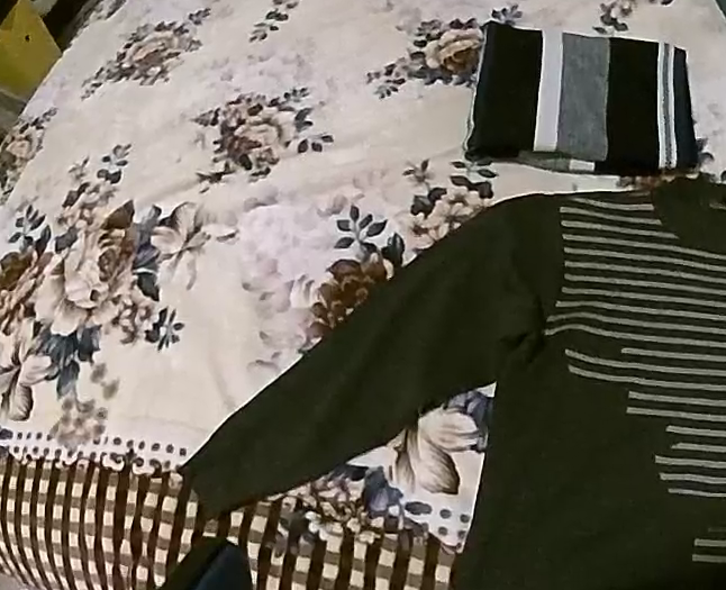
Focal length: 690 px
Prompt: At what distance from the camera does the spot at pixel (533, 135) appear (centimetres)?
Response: 82.1

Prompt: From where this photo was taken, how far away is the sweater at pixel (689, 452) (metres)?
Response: 0.623

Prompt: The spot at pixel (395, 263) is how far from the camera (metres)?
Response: 0.832

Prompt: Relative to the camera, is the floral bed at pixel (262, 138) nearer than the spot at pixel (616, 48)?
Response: no

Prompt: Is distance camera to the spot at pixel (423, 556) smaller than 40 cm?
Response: no

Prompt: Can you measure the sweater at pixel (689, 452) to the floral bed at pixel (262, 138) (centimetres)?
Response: 70.4

